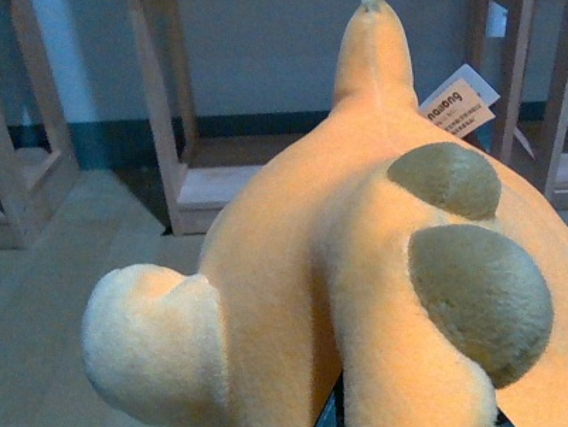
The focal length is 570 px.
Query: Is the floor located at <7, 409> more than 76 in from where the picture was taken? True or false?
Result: False
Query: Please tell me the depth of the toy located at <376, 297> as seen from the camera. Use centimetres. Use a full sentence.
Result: The estimated depth of the toy located at <376, 297> from the camera is 7.6 cm.
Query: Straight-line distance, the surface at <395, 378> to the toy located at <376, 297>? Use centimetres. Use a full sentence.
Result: Measured in 3D, the distance from the surface at <395, 378> to the toy located at <376, 297> is 1.2 cm.
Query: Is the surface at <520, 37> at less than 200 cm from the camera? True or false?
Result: True
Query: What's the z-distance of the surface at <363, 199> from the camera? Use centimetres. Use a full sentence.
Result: From the viewpoint of this photo, the surface at <363, 199> is 9.1 cm away.
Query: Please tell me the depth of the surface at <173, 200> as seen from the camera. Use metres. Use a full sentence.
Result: The distance from the camera to the surface at <173, 200> is 1.131 m.
